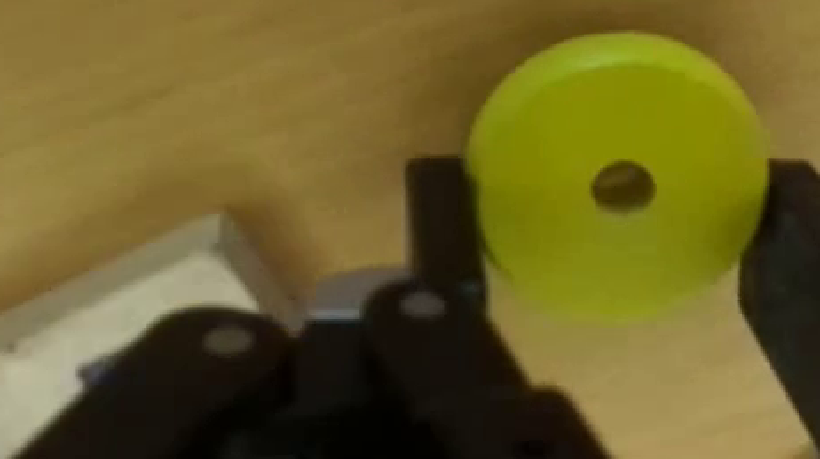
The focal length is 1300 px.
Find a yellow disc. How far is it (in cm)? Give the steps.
Location: (613, 140)
Edge pixels: (476, 203), (765, 146)
Size in pixels = sqrt((765 - 476)**2 + (203 - 146)**2) = 295 px
Real size ~ 3.5 cm
Distance = focal length * real size / size in pixels = 1300 * 3.5 / 295 = 15.4 cm
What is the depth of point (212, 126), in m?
0.18
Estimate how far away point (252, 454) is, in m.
0.11
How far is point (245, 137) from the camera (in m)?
0.18
